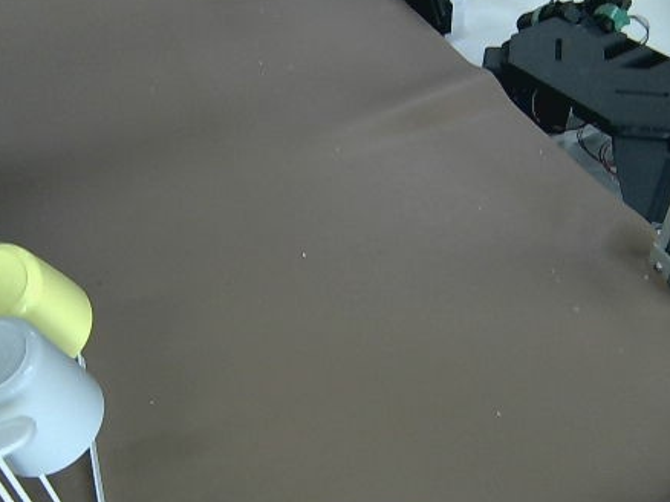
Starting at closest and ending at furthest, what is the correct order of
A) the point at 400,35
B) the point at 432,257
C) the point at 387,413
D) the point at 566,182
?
the point at 387,413 < the point at 432,257 < the point at 566,182 < the point at 400,35

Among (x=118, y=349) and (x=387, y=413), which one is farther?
(x=118, y=349)

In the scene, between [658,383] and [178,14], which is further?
[178,14]

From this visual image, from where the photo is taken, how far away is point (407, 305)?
0.60 m

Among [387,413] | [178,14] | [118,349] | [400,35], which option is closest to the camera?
[387,413]

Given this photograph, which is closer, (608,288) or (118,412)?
(118,412)

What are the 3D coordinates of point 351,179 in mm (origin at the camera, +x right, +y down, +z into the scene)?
(16, -74, 735)

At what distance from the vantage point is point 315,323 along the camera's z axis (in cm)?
59.6

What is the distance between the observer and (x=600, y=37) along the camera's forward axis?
0.86m

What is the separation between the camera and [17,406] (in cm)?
37.8

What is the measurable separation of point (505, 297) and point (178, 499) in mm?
310

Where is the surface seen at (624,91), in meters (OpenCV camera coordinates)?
(0.313, -0.173, 0.781)

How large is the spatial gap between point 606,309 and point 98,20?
2.716ft

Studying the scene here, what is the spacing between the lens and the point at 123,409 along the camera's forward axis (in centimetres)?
54.3

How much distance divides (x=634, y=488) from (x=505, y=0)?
3.062 ft

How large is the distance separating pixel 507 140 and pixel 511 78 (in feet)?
0.43

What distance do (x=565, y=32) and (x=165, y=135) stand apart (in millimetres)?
498

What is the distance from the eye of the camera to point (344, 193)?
2.357ft

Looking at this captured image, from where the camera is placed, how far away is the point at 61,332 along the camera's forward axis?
0.46 metres

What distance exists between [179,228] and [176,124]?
187 mm

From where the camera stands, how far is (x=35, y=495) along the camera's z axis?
1.612ft

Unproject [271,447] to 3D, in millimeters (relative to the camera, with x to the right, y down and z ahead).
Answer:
(-46, 144, 512)

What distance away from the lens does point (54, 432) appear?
0.40m
